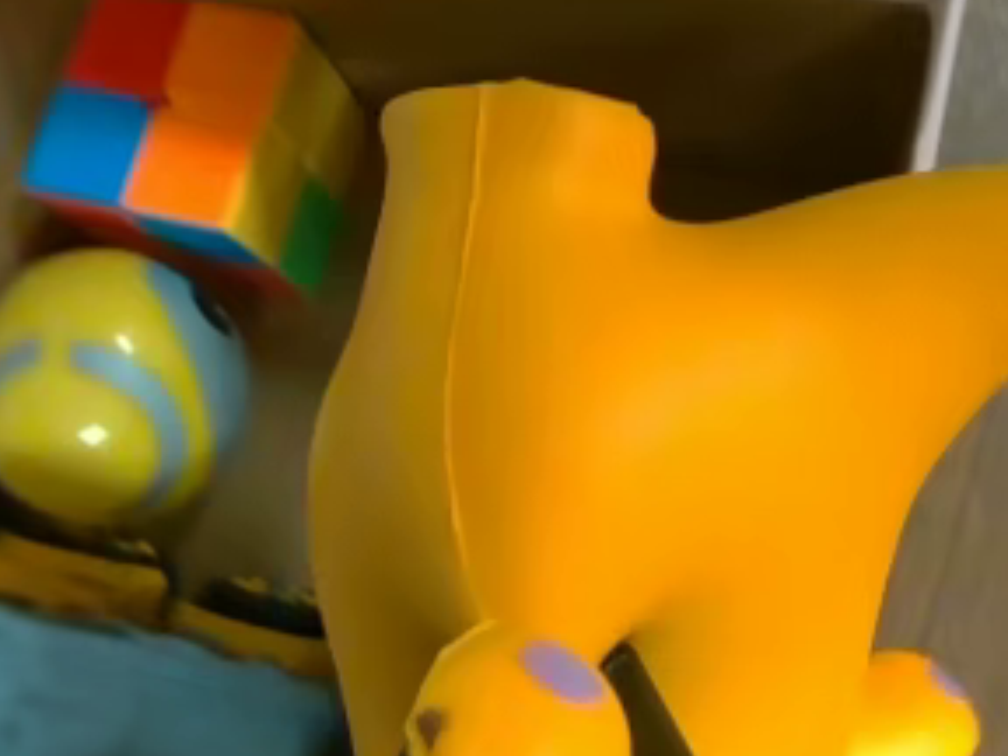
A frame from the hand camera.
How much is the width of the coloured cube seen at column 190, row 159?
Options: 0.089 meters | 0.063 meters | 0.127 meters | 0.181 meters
0.063 meters
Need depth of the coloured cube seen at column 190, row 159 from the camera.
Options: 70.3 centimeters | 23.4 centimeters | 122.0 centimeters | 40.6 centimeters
23.4 centimeters
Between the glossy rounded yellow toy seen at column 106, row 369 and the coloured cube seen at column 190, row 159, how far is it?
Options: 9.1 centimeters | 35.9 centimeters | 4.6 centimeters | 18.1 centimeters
4.6 centimeters
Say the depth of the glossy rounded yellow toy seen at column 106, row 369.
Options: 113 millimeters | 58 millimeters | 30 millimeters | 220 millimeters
220 millimeters
